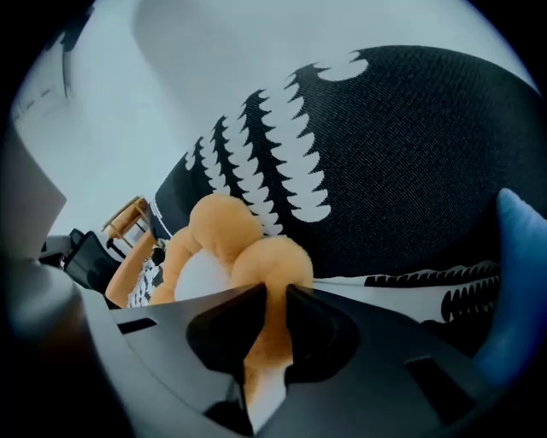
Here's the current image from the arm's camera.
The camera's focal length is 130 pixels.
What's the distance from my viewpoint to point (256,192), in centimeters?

17

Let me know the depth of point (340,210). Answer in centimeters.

13

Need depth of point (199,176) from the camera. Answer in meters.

0.21

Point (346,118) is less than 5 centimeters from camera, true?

no

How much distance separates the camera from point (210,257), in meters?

0.17

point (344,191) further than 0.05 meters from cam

yes

